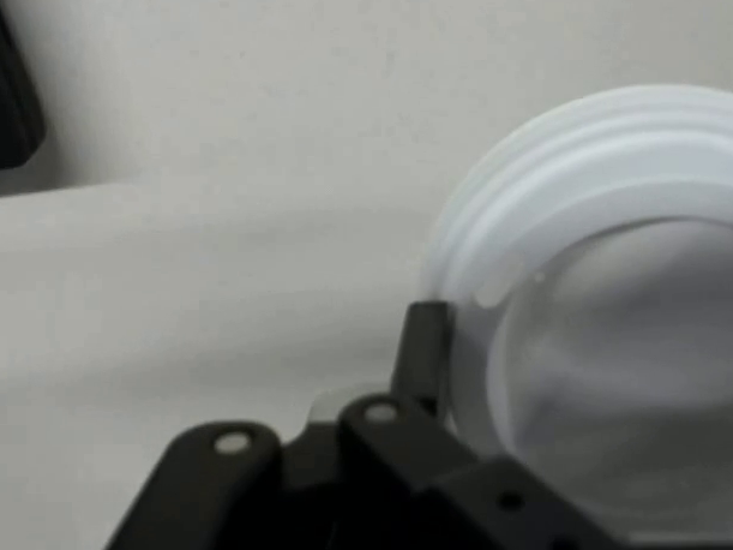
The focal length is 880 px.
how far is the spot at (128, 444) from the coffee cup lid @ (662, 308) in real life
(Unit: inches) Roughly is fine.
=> Around 7 inches
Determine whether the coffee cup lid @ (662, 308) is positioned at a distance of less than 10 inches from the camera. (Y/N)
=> Y
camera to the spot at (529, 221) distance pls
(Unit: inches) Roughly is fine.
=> Around 6 inches
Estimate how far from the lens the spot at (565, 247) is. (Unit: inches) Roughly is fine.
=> Around 5 inches
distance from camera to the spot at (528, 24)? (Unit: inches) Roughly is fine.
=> Around 8 inches
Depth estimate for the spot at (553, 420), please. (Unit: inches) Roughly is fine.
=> Around 6 inches
